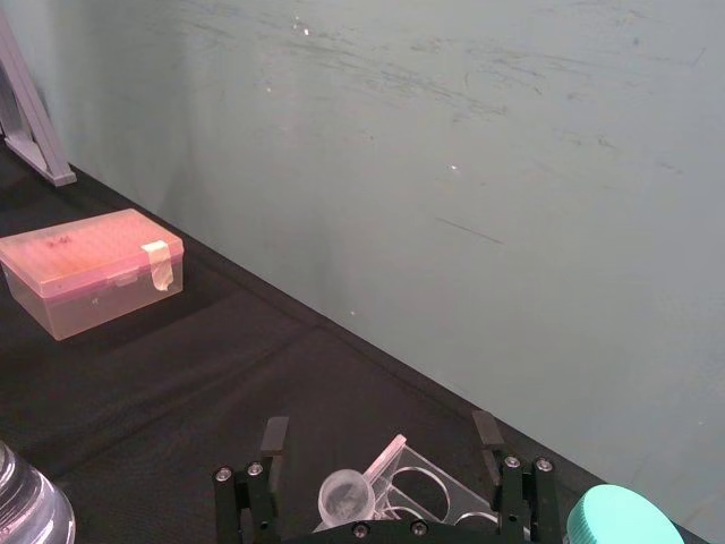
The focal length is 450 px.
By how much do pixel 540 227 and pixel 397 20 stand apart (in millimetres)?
366

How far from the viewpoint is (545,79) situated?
0.56m

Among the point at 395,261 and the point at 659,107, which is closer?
the point at 659,107

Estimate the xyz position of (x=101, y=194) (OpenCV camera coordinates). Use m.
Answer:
(-0.323, -0.098, 0.552)

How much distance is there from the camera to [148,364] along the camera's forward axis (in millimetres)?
338

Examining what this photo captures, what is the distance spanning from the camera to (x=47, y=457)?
0.865ft

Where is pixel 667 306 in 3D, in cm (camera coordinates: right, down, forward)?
(40.0, 4.4, 57.6)

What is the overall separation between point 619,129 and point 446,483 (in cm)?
47.3

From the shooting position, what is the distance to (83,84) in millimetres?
1201

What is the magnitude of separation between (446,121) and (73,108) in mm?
1178

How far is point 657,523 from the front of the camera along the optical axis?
0.495ft

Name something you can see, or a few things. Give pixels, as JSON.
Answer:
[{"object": "test tube", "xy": [346, 494]}]

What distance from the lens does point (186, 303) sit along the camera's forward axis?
1.334 ft

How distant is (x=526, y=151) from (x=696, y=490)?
0.55 meters

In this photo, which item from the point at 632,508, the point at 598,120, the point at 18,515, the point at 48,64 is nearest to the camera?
the point at 632,508

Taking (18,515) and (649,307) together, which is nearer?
(18,515)

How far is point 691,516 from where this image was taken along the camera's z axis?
0.67m

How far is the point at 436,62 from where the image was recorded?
637mm
